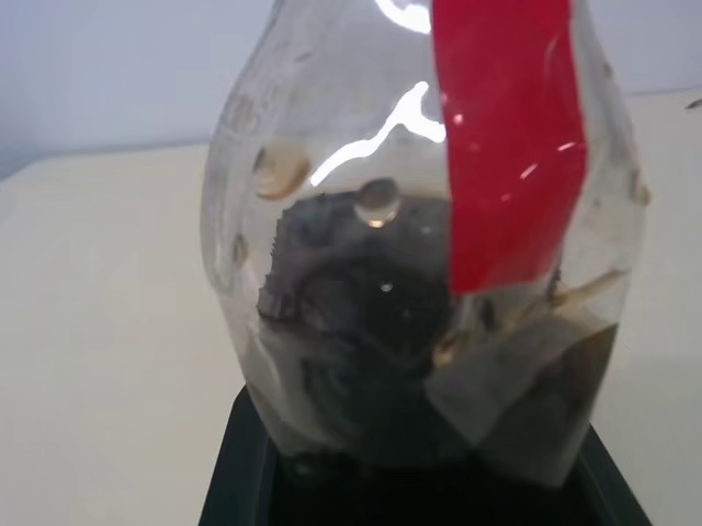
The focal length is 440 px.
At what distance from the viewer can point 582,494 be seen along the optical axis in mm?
60

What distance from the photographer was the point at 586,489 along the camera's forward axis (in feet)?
0.200

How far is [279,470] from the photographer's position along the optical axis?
63 mm

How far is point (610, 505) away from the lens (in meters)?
0.061

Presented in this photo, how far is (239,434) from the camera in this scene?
6.7 centimetres

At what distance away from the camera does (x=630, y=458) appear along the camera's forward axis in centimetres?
16.1
